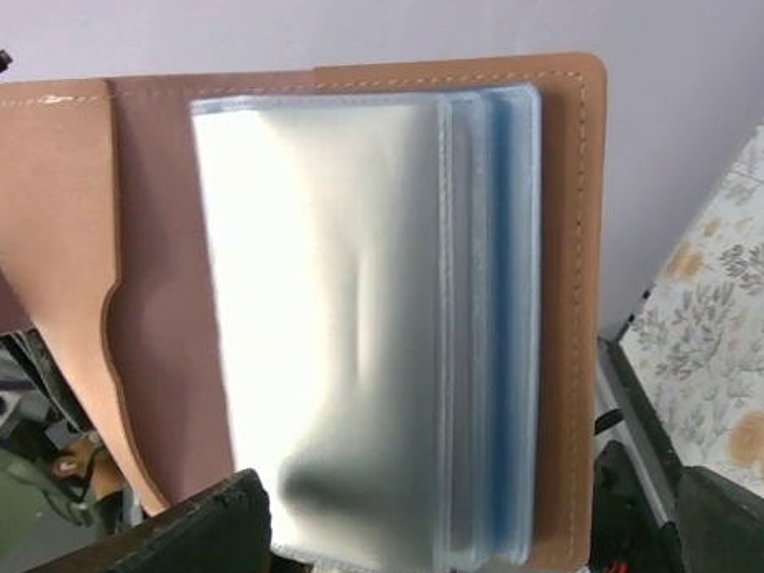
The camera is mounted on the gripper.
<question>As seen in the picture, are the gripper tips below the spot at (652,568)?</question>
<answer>No.</answer>
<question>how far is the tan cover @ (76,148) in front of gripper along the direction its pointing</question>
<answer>About 2.3 inches.</answer>
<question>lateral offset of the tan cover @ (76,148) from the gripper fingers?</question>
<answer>Left: 3.4 inches.</answer>
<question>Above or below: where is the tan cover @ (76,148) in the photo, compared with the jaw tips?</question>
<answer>Above.</answer>
